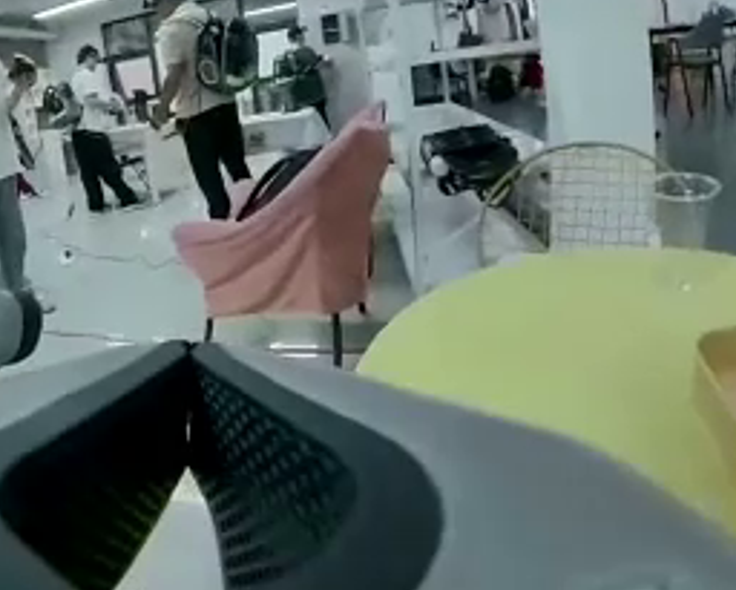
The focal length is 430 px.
Estimate the distance from the camera to the point at (156, 306).
A: 5.23 m
B: 3.27 m
C: 1.27 m
D: 2.04 m
D
Determine the distance from the point at (567, 116) to the point at (156, 306).
A: 1.90 m
B: 0.92 m
A
Which is at less depth: the point at (50, 220) or the point at (242, 243)?
A: the point at (50, 220)
B: the point at (242, 243)
B
Estimate the distance from the camera to the point at (332, 260).
A: 0.68 m
B: 1.35 m
C: 0.96 m
B
Of the point at (567, 116) and the point at (81, 30), which has the smaller depth?
A: the point at (81, 30)
B: the point at (567, 116)
B
I want to know how far the point at (306, 211) is from the camera.
A: 1.23 m
B: 2.55 m
C: 0.59 m
A
